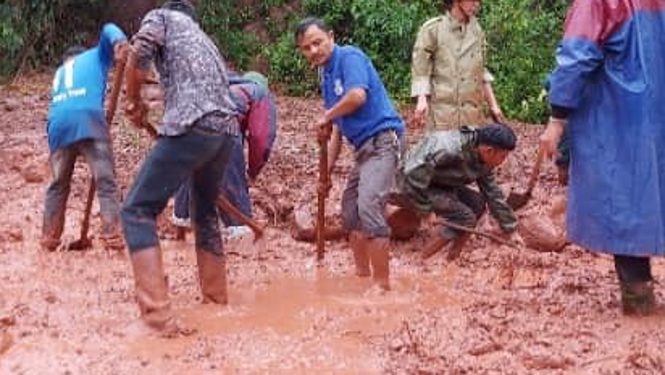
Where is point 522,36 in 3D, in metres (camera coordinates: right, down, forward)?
(2.46, -1.97, 11.16)

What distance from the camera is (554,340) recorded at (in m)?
3.67

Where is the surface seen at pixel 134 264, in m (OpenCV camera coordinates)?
(-0.91, 0.35, 3.91)

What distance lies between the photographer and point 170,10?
4111 millimetres

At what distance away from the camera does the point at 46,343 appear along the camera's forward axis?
367 centimetres

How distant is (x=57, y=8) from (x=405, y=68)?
5.51m

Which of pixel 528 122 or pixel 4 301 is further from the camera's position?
pixel 528 122

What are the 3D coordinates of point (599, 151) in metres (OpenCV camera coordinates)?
(1.17, -0.16, 3.83)

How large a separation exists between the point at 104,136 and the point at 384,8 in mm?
7245

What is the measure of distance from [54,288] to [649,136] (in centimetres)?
305

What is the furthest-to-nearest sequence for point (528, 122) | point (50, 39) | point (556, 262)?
1. point (50, 39)
2. point (528, 122)
3. point (556, 262)

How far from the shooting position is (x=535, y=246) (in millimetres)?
5666

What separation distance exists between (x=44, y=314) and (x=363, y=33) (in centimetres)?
874

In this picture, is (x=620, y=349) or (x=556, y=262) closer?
(x=620, y=349)

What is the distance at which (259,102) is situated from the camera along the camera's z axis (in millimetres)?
5653

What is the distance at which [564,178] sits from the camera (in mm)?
7066

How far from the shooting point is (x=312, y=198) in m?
6.94

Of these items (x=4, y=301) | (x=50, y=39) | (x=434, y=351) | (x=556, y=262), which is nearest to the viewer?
(x=434, y=351)

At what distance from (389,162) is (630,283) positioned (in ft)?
4.79

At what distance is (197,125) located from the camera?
3908mm

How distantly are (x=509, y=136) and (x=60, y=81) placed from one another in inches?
112

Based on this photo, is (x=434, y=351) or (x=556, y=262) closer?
(x=434, y=351)

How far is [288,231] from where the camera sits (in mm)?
6245
